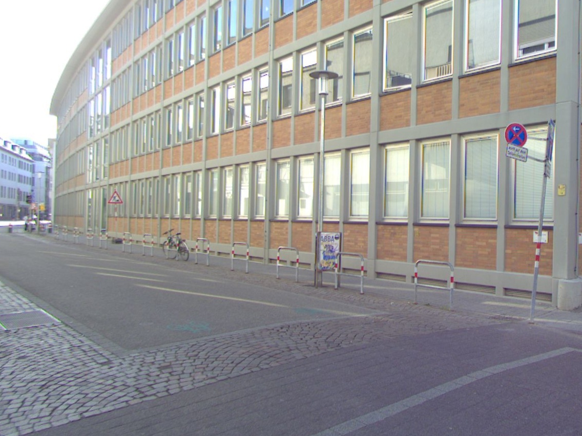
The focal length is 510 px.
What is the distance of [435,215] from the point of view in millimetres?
11526

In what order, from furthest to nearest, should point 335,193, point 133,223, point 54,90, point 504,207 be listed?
point 54,90
point 133,223
point 335,193
point 504,207

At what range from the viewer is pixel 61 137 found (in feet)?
186

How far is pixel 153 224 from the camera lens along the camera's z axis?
2657cm

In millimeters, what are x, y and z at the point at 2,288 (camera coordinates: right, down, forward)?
(-5596, 1343, 10924)

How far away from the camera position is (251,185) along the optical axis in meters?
18.3

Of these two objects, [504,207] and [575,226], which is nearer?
[575,226]

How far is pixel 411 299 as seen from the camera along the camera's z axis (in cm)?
968

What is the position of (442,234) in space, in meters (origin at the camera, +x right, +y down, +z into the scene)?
(3.46, 0.36, 11.29)

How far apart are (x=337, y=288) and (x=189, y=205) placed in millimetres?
13192

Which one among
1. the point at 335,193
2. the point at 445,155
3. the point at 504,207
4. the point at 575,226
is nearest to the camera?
the point at 575,226

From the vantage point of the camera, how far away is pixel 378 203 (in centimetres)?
1299

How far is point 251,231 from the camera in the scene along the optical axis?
1828 cm

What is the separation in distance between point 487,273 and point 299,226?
6866 millimetres

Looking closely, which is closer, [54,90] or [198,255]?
[198,255]

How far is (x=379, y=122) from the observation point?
12.9m

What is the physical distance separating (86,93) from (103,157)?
7.29 meters

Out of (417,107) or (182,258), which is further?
(182,258)

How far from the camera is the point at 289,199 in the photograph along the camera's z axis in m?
16.2

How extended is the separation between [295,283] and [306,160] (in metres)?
5.08

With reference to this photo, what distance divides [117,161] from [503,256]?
27.4 m

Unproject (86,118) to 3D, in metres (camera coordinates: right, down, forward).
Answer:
(-15.21, -7.23, 40.97)

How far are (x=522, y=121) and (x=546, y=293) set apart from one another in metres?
3.32
